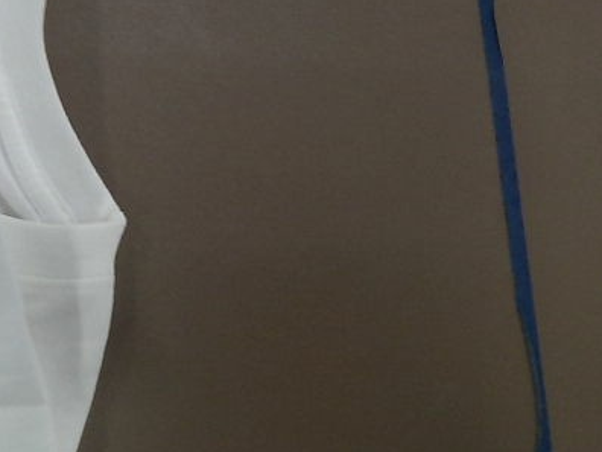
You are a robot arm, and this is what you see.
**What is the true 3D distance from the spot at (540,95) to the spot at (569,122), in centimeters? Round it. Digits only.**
2

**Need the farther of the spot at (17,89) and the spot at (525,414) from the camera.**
spot at (525,414)

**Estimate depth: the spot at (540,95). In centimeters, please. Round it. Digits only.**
36

